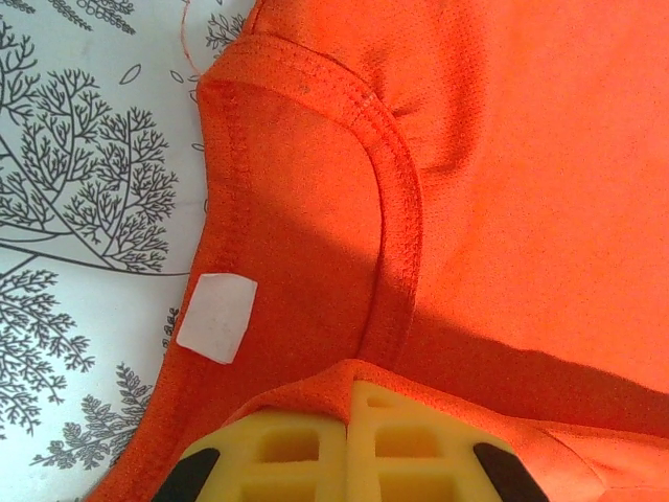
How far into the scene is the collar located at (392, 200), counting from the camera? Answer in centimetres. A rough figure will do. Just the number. 14
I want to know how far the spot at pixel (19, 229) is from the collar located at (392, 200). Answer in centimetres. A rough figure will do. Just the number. 11
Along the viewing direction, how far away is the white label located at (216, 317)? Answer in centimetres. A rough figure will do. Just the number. 12
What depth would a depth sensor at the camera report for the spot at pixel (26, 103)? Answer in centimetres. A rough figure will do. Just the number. 10
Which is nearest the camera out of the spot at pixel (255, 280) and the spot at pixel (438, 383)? spot at pixel (255, 280)
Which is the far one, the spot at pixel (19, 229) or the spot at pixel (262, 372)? spot at pixel (262, 372)
